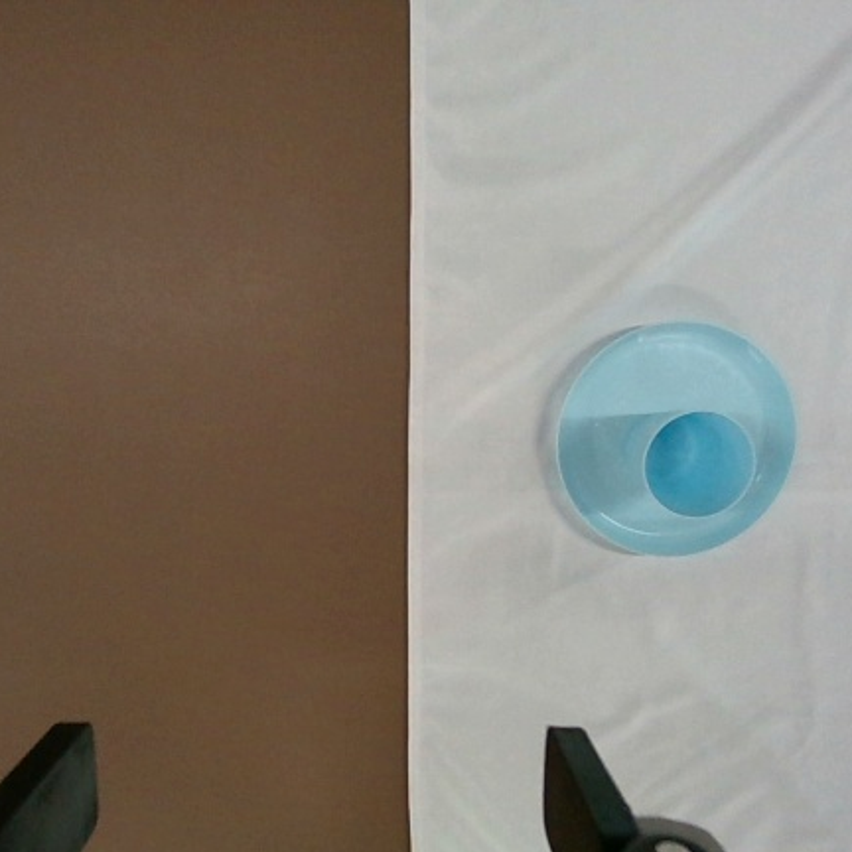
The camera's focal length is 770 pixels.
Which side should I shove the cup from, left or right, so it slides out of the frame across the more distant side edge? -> Right
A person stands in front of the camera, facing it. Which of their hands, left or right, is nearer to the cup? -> Left
